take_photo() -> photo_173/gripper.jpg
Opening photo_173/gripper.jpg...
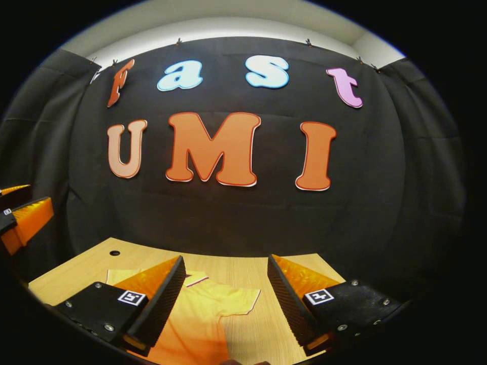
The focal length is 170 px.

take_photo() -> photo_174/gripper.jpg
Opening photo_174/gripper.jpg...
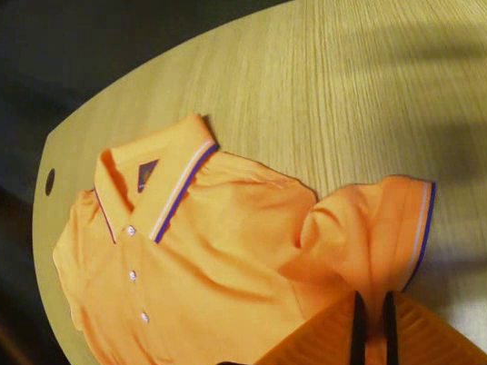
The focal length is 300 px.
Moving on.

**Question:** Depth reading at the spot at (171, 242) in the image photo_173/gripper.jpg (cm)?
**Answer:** Maybe 64.1 cm.

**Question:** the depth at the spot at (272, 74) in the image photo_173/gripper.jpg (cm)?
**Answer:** Estimated at 53.7 cm.

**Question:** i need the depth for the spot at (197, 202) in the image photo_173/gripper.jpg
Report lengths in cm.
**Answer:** It's about 61.1 cm away.

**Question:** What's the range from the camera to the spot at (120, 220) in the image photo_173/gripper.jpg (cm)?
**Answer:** Roughly 62.4 cm.

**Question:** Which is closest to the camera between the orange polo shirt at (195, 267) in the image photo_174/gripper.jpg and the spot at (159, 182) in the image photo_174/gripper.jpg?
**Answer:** I'd say the orange polo shirt at (195, 267) in the image photo_174/gripper.jpg.

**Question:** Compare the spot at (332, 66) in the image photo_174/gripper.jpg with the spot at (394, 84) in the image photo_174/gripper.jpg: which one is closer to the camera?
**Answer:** That's the spot at (394, 84) in the image photo_174/gripper.jpg.

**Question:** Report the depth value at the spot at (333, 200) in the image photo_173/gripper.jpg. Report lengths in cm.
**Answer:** About 61.4 cm.

